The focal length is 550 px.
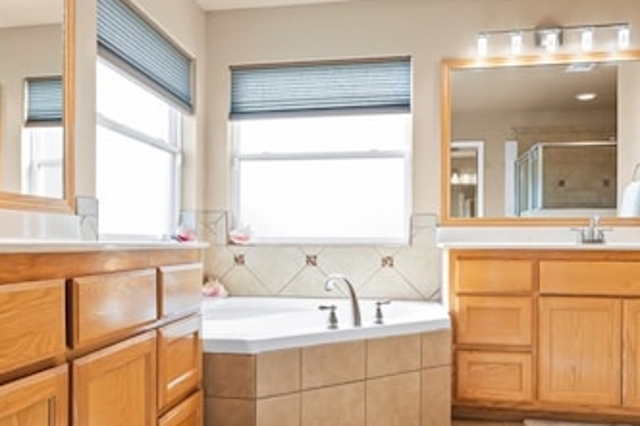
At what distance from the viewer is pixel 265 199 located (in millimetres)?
3499

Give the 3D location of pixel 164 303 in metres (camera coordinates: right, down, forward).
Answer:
(-0.46, 0.27, 1.60)

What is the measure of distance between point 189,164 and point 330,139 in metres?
0.89

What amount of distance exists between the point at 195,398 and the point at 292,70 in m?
2.23

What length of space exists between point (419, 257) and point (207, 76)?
1.73 m

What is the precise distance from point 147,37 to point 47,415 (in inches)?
84.1

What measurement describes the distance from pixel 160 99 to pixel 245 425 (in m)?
1.79

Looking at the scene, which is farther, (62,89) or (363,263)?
(363,263)

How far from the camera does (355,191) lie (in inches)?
136

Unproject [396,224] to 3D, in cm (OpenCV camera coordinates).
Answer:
(45, 8, 339)

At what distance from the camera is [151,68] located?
2.78 metres

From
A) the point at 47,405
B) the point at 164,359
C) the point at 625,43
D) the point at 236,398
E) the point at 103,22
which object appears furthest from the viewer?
the point at 625,43

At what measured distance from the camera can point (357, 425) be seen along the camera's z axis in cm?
222

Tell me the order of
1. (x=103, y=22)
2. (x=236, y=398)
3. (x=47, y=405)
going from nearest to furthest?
(x=47, y=405) < (x=236, y=398) < (x=103, y=22)

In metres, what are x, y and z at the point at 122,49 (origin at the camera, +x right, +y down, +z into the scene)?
(-0.90, -0.74, 2.50)

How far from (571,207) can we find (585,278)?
628 millimetres

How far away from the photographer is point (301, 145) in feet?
11.5

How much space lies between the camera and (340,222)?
3441 millimetres

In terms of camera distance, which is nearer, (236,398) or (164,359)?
(164,359)

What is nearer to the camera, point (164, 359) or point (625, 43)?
point (164, 359)

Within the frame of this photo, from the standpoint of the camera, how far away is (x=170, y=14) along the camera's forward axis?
2983 mm

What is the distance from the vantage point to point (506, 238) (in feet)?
10.5

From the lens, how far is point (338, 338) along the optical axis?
7.16 ft
